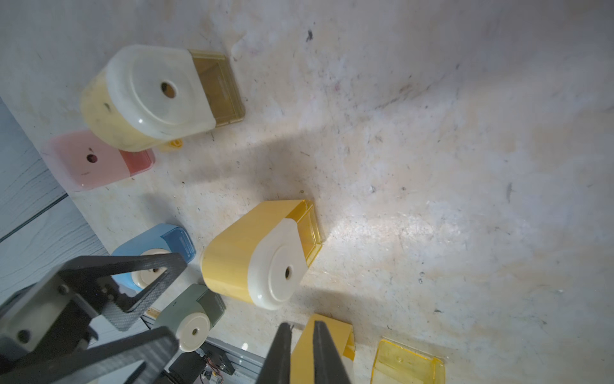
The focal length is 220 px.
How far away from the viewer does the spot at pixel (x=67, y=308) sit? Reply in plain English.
I'd estimate 150 millimetres.
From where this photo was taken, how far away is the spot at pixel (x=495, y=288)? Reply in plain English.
That's 147 millimetres.
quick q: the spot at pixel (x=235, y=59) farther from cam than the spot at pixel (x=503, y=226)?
yes
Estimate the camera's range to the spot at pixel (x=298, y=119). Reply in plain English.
It's 163 millimetres away.
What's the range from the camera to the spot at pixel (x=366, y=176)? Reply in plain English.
It's roughly 157 millimetres from the lens.
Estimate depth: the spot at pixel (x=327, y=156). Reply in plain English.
That's 164 millimetres.
